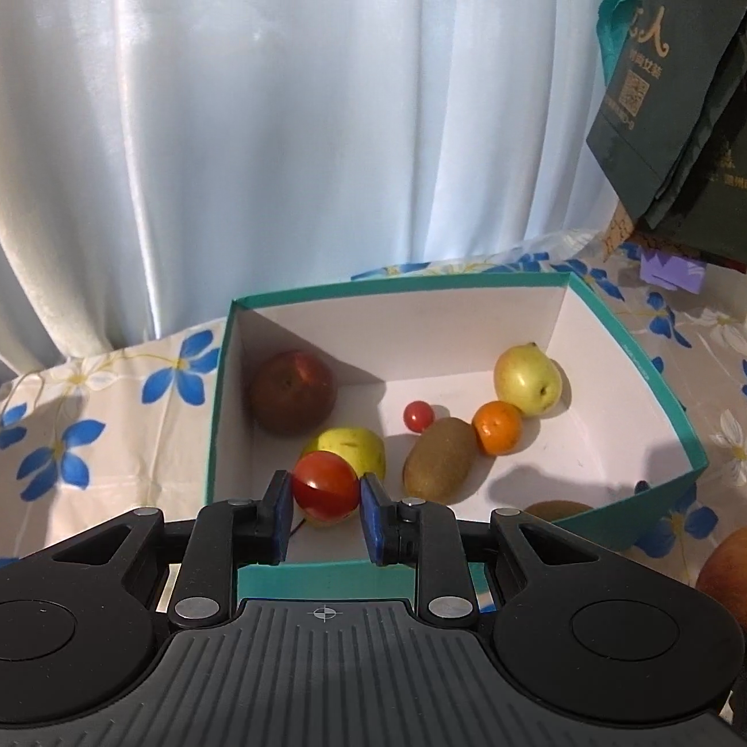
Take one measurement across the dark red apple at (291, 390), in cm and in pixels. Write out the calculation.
True size ≈ 6.5 cm
Endpoints: (285, 350), (298, 435)
Size in the image = √((298 − 285)² + (435 − 350)²) = 86 px
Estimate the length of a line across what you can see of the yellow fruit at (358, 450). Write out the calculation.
True size ≈ 4.8 cm
Endpoints: (319, 434), (385, 462)
Size in the image = √((385 − 319)² + (462 − 434)²) = 72 px
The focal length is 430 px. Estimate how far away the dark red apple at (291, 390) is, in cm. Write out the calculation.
Distance = focal length × true size / size in the image = 430 × 6.5 / 86 = 32.5 cm
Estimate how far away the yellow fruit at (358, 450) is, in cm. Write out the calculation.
Distance = focal length × true size / size in the image = 430 × 4.8 / 72 = 28.7 cm
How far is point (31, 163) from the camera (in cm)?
28.2
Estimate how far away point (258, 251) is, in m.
0.45
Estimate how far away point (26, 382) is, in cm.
42.4
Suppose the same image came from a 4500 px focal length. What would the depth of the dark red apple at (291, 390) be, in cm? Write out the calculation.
Distance = focal length × true size / size in the image = 4500 × 6.5 / 86 = 340.1 cm
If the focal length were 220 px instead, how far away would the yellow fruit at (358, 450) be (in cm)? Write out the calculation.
Distance = focal length × true size / size in the image = 220 × 4.8 / 72 = 14.7 cm
